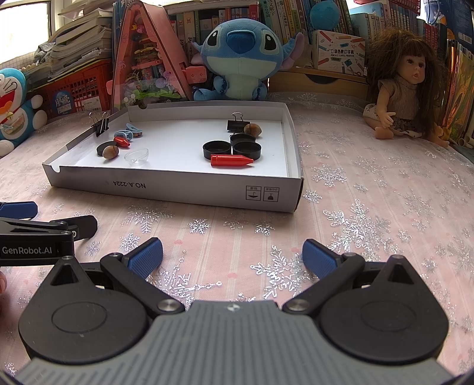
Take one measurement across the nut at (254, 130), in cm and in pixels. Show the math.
Actual span ≈ 2.4 cm
Endpoints: (244, 126), (261, 133)
Span in pixels = sqrt((261 - 244)^2 + (133 - 126)^2) = 18 px
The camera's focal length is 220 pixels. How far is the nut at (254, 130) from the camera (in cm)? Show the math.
Distance = focal length * actual span / span in pixels = 220 * 2.4 / 18 = 29.3 cm
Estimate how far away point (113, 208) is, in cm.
18.8
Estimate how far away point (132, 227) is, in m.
0.170
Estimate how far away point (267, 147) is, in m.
0.277
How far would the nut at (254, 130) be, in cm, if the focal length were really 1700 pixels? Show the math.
Distance = focal length * actual span / span in pixels = 1700 * 2.4 / 18 = 226.7 cm
